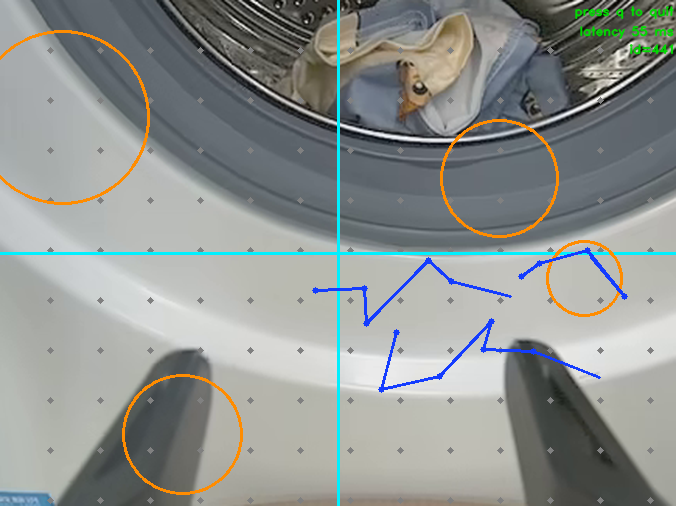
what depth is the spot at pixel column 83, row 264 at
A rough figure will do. 33 centimeters
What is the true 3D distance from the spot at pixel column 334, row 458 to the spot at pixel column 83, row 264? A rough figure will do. 16 centimeters
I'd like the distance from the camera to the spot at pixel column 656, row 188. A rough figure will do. 30 centimeters
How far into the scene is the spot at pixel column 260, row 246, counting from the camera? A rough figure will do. 33 centimeters
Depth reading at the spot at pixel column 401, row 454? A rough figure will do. 39 centimeters
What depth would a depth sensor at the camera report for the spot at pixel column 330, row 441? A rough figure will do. 38 centimeters
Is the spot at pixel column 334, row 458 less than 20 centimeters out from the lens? No
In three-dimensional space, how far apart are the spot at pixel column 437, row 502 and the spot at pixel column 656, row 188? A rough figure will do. 21 centimeters
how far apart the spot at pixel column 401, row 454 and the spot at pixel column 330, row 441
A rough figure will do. 4 centimeters
